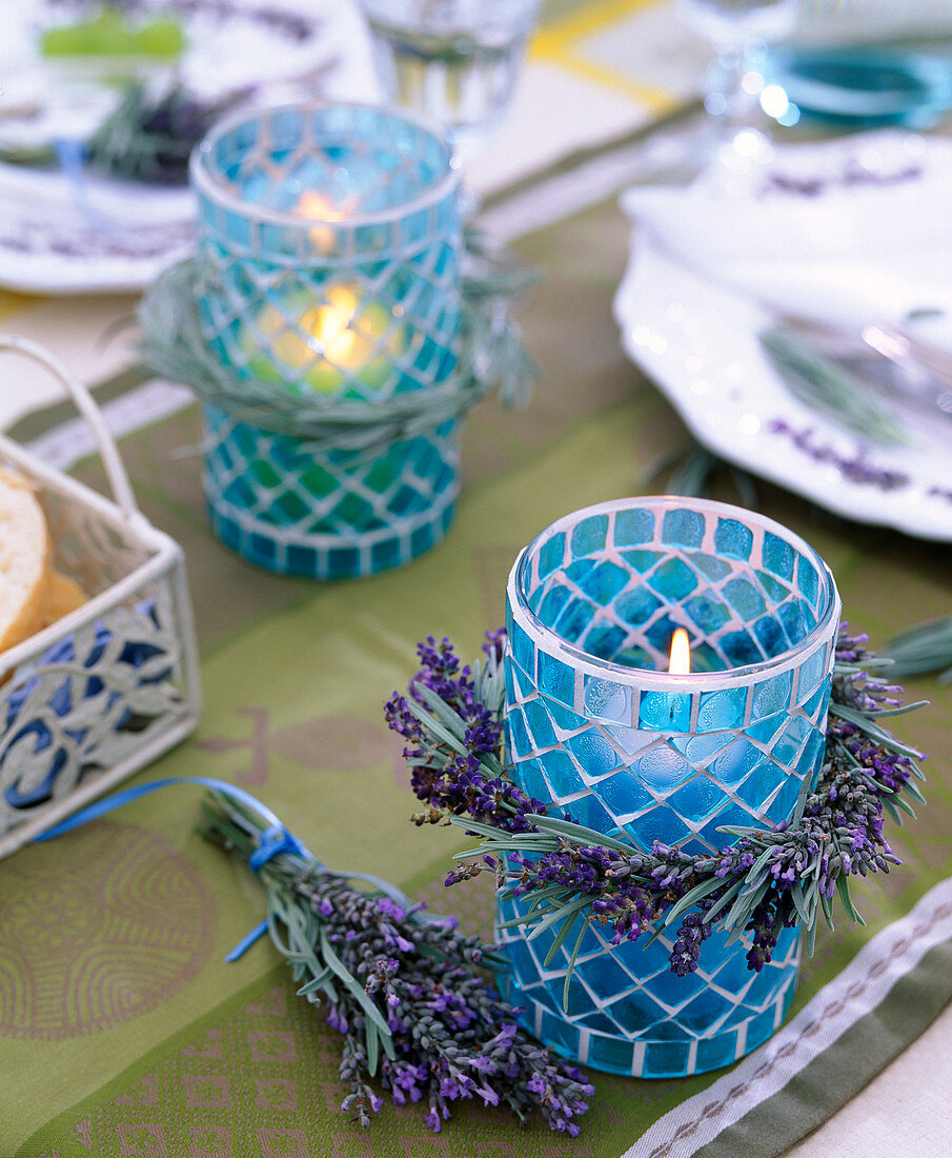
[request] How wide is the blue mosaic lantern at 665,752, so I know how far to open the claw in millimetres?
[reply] Around 75 millimeters
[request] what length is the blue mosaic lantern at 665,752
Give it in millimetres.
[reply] Around 138 millimeters
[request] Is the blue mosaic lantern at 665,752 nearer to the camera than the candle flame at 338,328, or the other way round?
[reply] The blue mosaic lantern
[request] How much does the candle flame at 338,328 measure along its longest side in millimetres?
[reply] Around 25 millimeters
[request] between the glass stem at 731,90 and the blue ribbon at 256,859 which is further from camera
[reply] The glass stem
